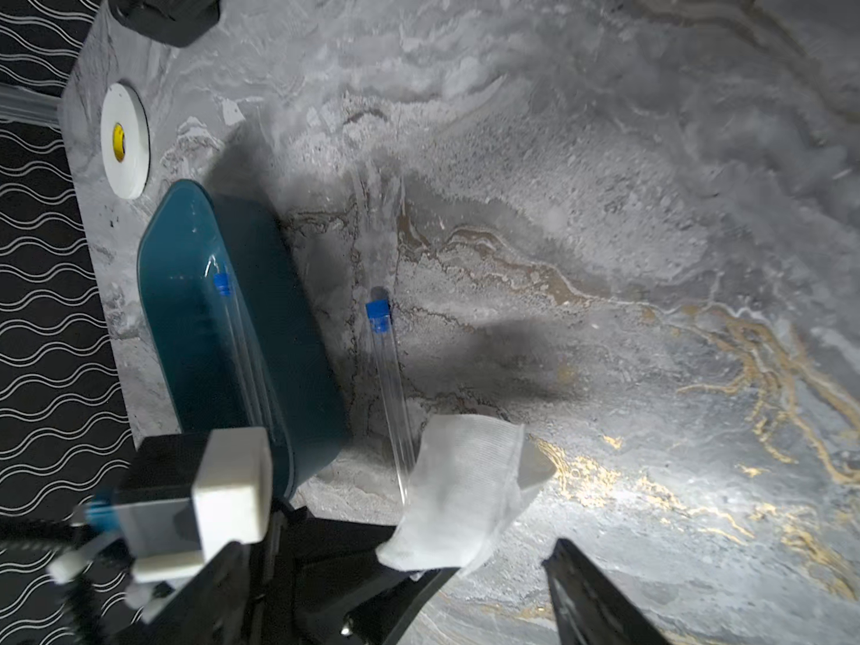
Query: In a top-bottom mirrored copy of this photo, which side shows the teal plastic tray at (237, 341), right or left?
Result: left
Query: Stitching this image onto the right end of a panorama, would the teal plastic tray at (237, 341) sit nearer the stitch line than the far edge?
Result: yes
